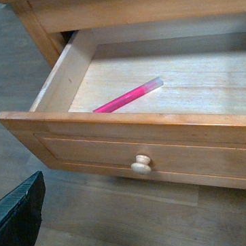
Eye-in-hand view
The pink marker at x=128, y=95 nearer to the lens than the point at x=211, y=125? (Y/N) N
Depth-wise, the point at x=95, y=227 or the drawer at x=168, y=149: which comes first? the drawer at x=168, y=149
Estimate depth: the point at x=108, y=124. approximately 0.301 m
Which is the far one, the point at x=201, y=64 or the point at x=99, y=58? the point at x=99, y=58
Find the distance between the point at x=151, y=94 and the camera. approximately 0.451 m
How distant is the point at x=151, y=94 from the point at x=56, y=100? approximately 0.157 m
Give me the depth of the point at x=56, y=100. approximately 0.443 m
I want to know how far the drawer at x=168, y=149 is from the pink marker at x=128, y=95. approximately 0.166 m
